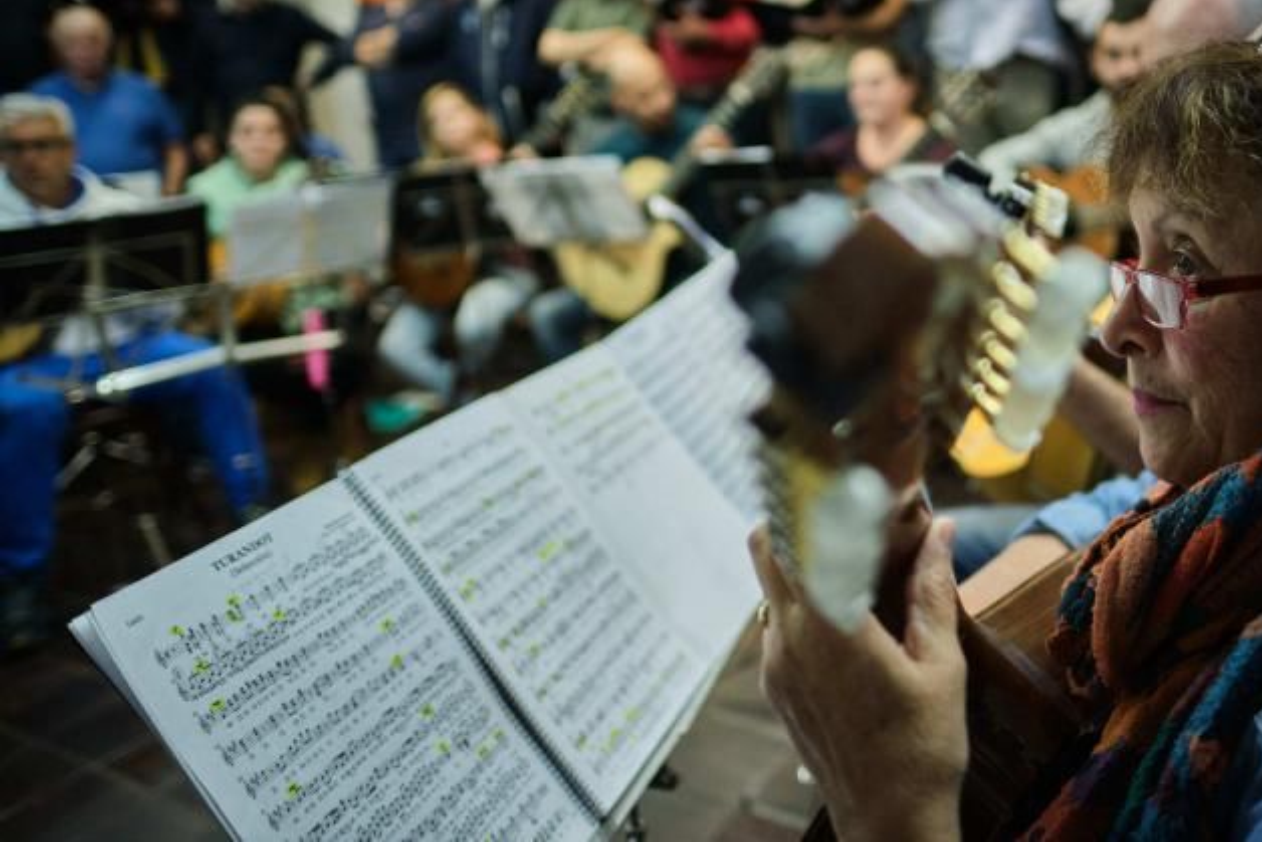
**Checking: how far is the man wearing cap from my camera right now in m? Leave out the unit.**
3.952

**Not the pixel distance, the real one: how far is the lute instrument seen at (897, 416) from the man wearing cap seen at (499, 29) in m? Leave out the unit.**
3.391

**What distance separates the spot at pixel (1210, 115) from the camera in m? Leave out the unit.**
0.945

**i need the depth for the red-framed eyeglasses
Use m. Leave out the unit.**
0.968

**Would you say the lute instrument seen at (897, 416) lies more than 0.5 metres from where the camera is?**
yes

